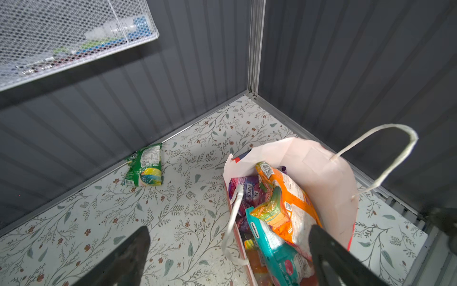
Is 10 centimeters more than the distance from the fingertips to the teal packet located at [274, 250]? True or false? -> false
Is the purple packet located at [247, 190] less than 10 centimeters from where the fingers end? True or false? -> false
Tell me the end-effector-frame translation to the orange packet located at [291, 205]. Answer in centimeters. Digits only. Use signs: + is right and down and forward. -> 9.6, 10.1, 11.5
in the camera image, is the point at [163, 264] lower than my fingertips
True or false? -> true
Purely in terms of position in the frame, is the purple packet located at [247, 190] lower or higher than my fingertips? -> higher
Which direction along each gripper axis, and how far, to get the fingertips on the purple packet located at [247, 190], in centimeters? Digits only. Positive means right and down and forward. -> 3.5, 11.8, 16.2
